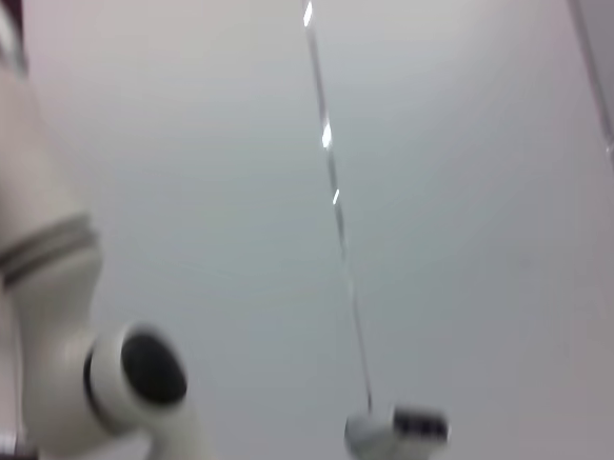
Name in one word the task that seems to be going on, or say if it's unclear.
Unclear

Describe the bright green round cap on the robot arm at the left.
The round cap is black, not green.

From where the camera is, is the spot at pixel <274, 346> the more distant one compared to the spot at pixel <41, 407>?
yes

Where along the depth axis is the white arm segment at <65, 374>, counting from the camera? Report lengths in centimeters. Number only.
44.7

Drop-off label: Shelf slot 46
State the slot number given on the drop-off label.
The drop-off label gives slot 46.

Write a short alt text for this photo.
Blurry robot arm by a pale panel

